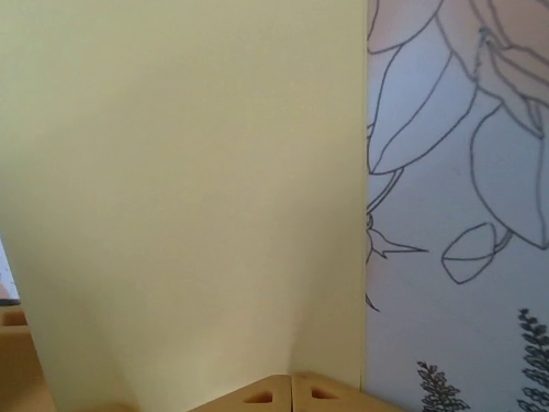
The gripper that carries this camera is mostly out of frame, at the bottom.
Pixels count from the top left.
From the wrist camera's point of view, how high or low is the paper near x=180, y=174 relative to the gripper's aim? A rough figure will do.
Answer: up 45 mm
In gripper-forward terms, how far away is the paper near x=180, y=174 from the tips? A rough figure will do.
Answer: 15 mm
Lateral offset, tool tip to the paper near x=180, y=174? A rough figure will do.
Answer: left 23 mm
